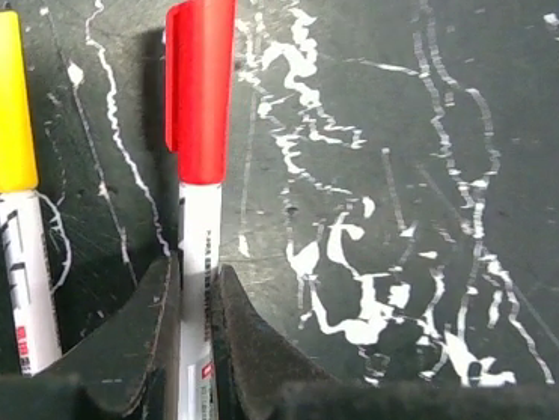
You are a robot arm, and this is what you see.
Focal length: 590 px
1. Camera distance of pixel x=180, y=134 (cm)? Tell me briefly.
Estimated at 13.3cm.
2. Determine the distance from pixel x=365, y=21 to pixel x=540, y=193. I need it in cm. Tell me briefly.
~8.1cm
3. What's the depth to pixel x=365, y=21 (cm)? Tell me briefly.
Roughly 16.9cm.
